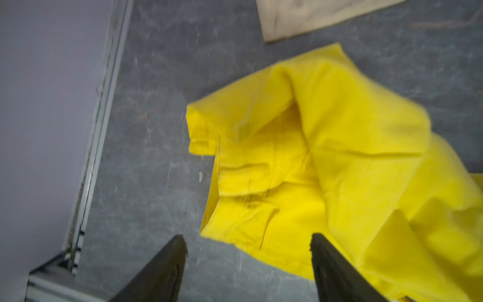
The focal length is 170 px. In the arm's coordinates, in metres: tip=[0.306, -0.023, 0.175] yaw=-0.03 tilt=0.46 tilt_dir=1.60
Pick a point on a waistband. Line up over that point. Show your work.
Waistband: at (235, 177)
Spot straight below the gripper: (245, 197)
Error right in the picture ≈ -0.011 m
Error up in the picture ≈ 0.022 m
Picture right, in the arm's axes = (cos(yaw), sin(yaw)) = (cos(-0.03), sin(-0.03)) = (1.000, -0.030)
Picture up, in the arm's axes = (-sin(yaw), cos(yaw)) = (0.030, 1.000)
Move = error right × picture right + error up × picture up = -0.011 × (1.000, -0.030) + 0.022 × (0.030, 1.000) = (-0.010, 0.022) m
Goal = tip + move = (0.306, -0.023) + (-0.010, 0.022) = (0.296, -0.001) m
Length of the move = √((-0.010)² + 0.022²) = 0.024 m
Lined up to begin with (within 0.02 m)? 0.024 ≥ 0.02, so no
